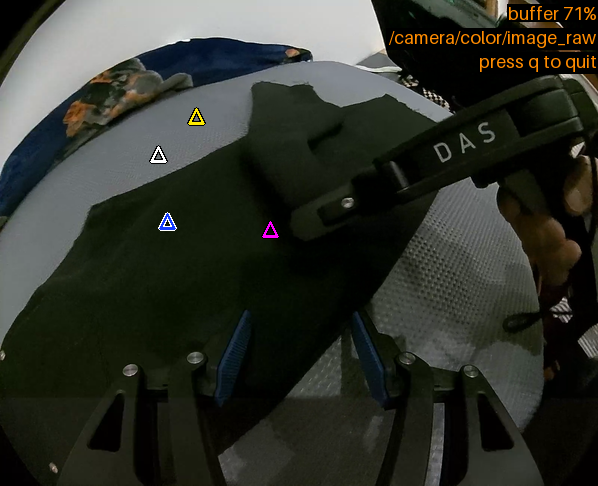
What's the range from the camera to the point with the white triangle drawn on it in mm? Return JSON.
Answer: {"result_mm": 237}
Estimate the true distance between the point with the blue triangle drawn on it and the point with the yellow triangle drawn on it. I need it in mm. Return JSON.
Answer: {"result_mm": 238}
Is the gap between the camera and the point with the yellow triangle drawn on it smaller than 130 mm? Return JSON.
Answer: {"result": false}
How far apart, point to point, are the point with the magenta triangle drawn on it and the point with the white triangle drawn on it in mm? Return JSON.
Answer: {"result_mm": 207}
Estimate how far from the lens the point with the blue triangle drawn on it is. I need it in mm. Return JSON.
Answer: {"result_mm": 159}
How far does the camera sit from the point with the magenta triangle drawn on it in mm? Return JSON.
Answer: {"result_mm": 164}
